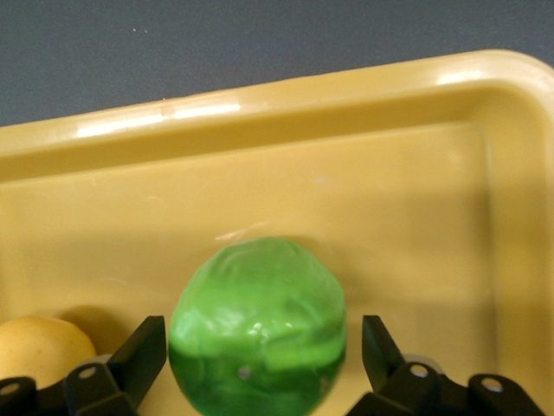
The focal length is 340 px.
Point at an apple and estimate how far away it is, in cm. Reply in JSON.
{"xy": [258, 325], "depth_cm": 11.4}
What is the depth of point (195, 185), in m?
0.181
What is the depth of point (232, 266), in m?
0.128
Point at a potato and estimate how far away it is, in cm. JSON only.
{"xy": [39, 347], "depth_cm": 15.9}
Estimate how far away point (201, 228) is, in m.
0.183
